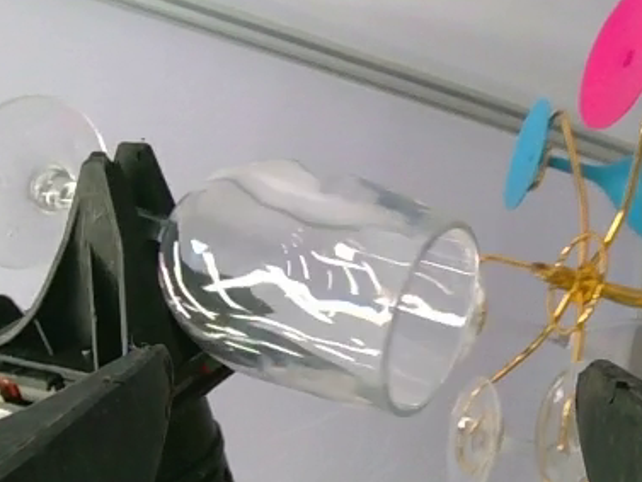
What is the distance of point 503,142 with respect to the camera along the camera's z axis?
95.8 cm

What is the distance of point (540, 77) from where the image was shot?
0.86 m

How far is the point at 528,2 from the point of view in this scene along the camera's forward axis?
2.429 ft

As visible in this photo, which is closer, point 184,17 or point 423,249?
point 423,249

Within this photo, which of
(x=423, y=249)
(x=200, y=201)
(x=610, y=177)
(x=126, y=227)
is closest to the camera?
(x=423, y=249)

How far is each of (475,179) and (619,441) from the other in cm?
84.5

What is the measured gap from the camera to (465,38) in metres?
0.83

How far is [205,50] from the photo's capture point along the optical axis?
0.90 metres

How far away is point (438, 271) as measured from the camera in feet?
0.64

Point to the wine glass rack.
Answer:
[586,280]

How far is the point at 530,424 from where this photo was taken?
88.8 cm

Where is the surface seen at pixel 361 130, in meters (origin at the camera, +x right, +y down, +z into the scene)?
(0.053, -0.136, 0.921)

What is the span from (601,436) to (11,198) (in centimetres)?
24.5

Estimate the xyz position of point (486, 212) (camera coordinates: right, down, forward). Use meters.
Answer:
(0.213, -0.037, 0.933)

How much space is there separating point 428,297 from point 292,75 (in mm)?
757

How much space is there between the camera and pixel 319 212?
8.08 inches

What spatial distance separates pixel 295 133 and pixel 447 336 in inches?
28.51

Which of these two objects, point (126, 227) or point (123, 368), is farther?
point (126, 227)

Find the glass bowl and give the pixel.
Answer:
(314, 288)
